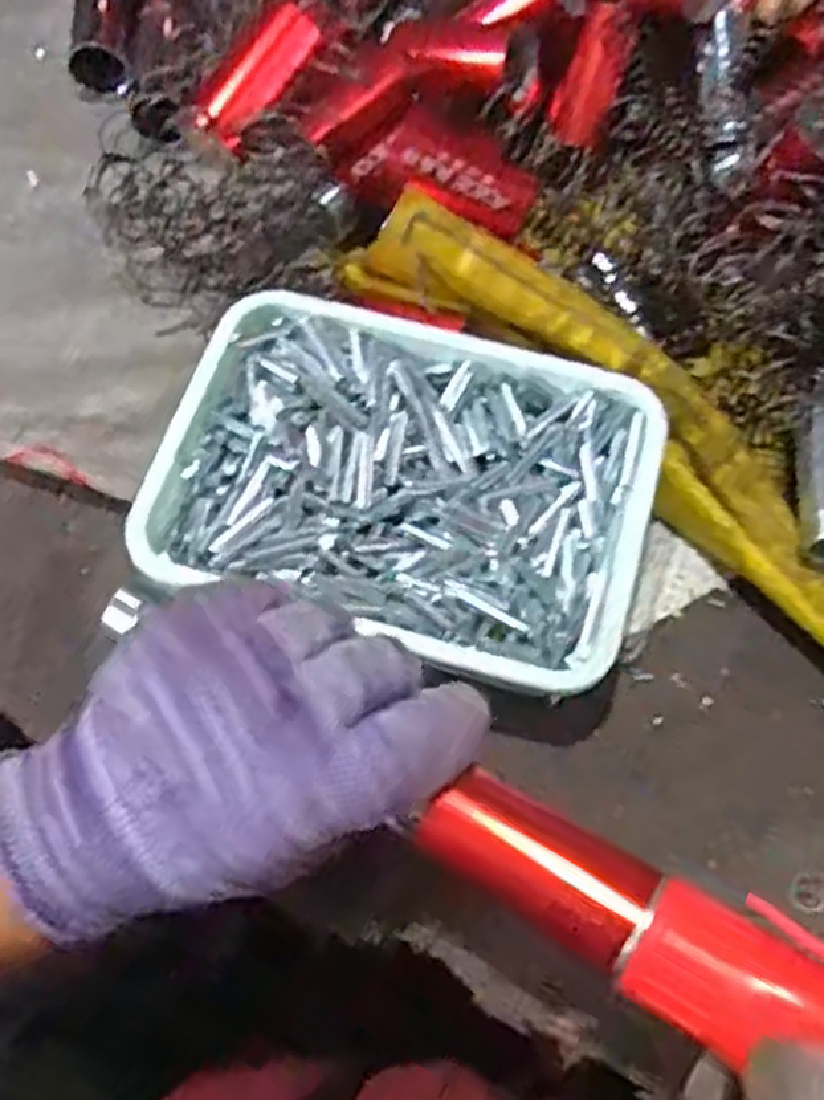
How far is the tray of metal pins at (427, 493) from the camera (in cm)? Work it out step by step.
Edges: (160, 439), (641, 571)
Physical size ~ 18.8 cm
Size in pixels = sqrt((641 - 160)**2 + (571 - 439)**2) = 499 px
Focal length ~ 970 px
Distance from the camera = focal length * physical size / size in pixels = 970 * 18.8 / 499 = 36.5 cm
